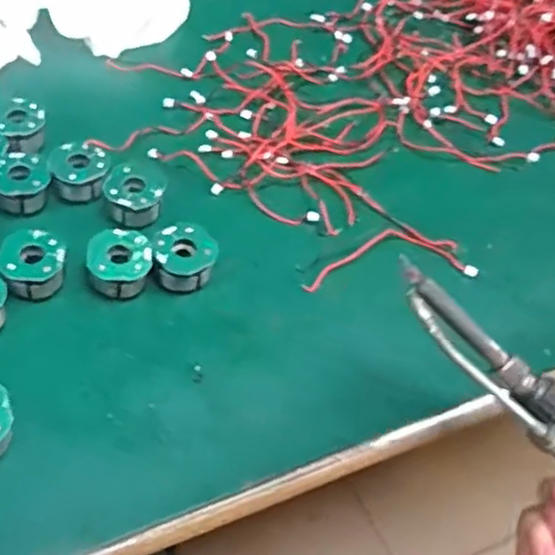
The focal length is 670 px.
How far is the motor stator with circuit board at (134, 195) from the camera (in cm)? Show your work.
Opposite edges: (135, 162), (135, 229)
True span ≈ 3.7 cm
Apparent span = 229 − 162 = 67 px
Distance = focal length × true span / apparent span = 670 × 3.7 / 67 = 37.0 cm
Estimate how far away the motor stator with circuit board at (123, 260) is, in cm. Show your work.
Opposite edges: (118, 229), (118, 300)
True span ≈ 3.6 cm
Apparent span = 300 − 229 = 71 px
Distance = focal length × true span / apparent span = 670 × 3.6 / 71 = 34.0 cm
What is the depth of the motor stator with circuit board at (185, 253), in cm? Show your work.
Opposite edges: (183, 222), (183, 294)
True span ≈ 3.6 cm
Apparent span = 294 − 222 = 72 px
Distance = focal length × true span / apparent span = 670 × 3.6 / 72 = 33.5 cm
